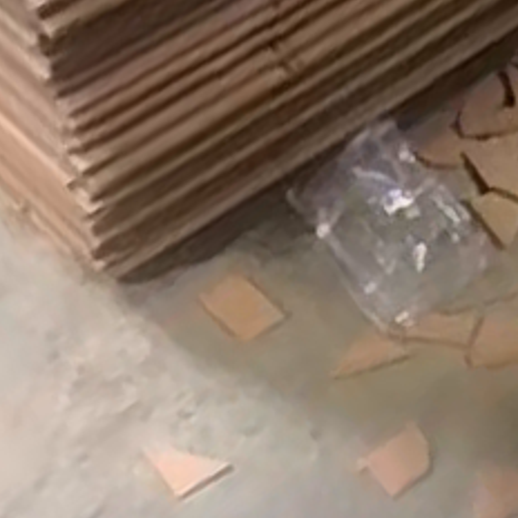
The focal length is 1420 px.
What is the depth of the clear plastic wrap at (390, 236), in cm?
189.4
